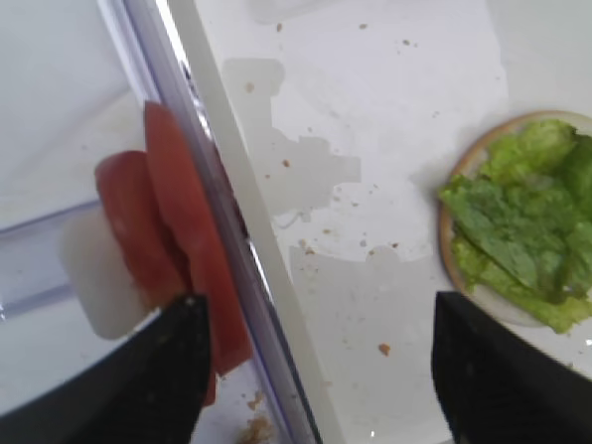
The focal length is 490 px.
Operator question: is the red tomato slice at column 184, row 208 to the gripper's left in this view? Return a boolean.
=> True
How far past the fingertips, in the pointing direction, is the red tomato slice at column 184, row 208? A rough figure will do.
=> 1 inch
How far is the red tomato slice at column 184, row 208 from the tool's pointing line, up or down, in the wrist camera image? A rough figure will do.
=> 1 inch up
